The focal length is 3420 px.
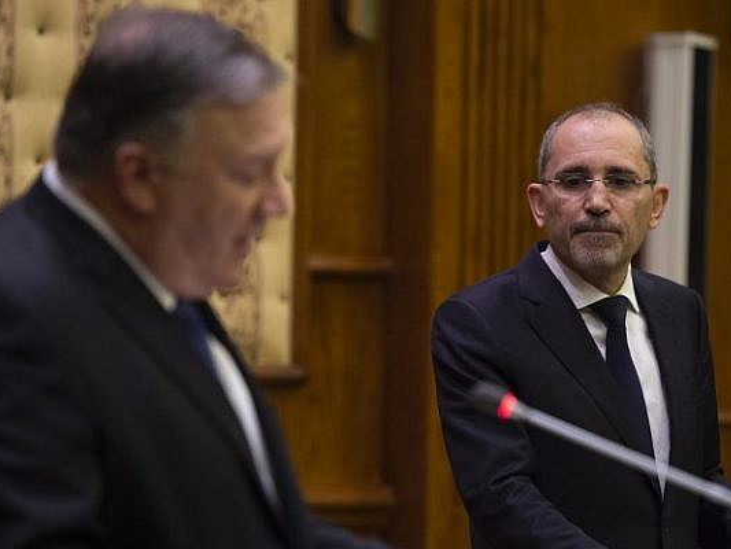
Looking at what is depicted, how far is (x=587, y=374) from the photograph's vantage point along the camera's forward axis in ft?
19.6

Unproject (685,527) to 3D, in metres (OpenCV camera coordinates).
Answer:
(0.56, 0.44, 5.97)

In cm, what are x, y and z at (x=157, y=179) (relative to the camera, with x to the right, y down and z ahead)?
(-23, -10, 371)

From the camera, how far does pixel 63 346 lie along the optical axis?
3449 mm

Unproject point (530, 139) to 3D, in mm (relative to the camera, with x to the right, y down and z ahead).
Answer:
(490, -402, 10175)

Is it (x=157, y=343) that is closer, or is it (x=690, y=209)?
(x=157, y=343)

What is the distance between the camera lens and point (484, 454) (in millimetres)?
5767

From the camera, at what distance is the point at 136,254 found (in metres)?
3.76

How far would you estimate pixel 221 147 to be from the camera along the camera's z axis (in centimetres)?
373

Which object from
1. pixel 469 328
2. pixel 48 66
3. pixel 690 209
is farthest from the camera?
pixel 690 209

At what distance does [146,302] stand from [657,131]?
6987 millimetres

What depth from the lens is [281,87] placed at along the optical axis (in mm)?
3849

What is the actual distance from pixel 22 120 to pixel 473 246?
5.52ft

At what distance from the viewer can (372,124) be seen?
1002 cm

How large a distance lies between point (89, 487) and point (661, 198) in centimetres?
344

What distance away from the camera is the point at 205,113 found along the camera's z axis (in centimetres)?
370

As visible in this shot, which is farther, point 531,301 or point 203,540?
point 531,301

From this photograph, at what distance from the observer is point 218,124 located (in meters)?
3.72

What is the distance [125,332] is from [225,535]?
0.24 m

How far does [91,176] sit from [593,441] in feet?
2.83

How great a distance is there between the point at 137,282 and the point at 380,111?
6344mm

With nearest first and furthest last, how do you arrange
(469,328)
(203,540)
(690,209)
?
(203,540)
(469,328)
(690,209)

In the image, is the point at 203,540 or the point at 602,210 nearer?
the point at 203,540
